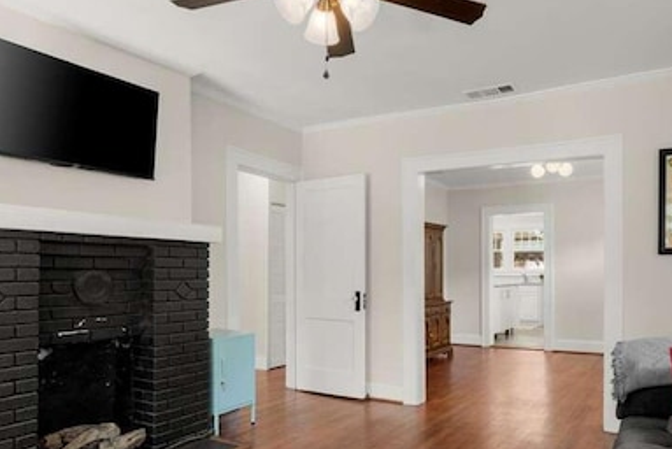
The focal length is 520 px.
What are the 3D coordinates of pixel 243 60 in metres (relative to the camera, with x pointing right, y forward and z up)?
(-0.61, 3.78, 1.11)

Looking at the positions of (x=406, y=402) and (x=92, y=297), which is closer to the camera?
(x=92, y=297)

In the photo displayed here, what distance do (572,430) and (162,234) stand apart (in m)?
3.23

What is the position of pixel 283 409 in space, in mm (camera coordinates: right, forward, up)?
(-447, 4520, -1633)

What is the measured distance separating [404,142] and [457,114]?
1.81 ft

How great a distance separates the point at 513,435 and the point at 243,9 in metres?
3.29

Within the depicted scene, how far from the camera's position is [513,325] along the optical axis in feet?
30.9

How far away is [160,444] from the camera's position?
3427 mm

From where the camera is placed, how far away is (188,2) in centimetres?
238

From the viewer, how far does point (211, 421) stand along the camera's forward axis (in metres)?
3.76

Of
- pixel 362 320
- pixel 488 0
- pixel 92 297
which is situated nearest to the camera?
pixel 488 0

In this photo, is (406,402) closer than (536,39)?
No

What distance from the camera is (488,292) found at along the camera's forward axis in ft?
26.2

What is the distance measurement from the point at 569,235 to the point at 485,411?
416 centimetres

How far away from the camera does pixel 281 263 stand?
6.63 metres

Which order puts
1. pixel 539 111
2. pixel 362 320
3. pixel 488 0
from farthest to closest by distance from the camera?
pixel 362 320 > pixel 539 111 > pixel 488 0

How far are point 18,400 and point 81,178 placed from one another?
1.35 meters

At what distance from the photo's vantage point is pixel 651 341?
2.60m

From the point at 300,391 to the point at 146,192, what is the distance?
250cm

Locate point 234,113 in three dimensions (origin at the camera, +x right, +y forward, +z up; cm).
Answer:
(-84, 469, 93)

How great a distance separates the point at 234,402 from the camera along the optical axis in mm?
3888

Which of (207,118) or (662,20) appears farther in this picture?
(207,118)

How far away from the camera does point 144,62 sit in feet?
12.5
